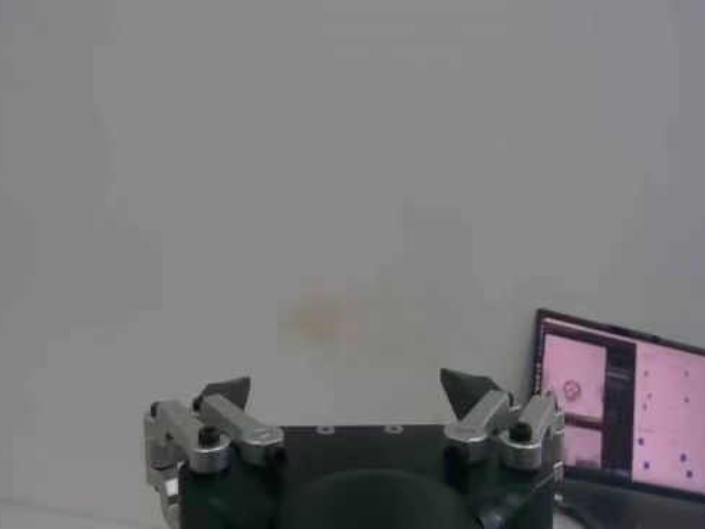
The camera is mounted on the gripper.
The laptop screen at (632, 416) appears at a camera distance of 75 cm.
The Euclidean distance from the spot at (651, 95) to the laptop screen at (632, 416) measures 54 cm.
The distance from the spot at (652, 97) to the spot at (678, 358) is 45 cm.
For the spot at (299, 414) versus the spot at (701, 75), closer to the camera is the spot at (299, 414).
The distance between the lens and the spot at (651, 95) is 84 cm.
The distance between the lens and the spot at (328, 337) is 68 cm.
